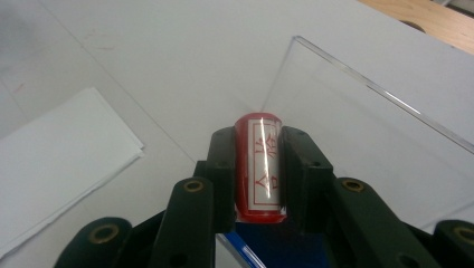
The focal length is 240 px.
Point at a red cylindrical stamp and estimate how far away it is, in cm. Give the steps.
Location: (261, 209)
Opposite edges: (256, 113), (261, 222)
Size in the image = √((261 - 256)² + (222 - 113)²) = 109 px
Actual size ≈ 4.1 cm
Depth = focal length · actual size / size in the image = 240 · 4.1 / 109 = 9.0 cm
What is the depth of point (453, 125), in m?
0.23
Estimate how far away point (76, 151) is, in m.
0.23
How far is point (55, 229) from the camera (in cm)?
19.5
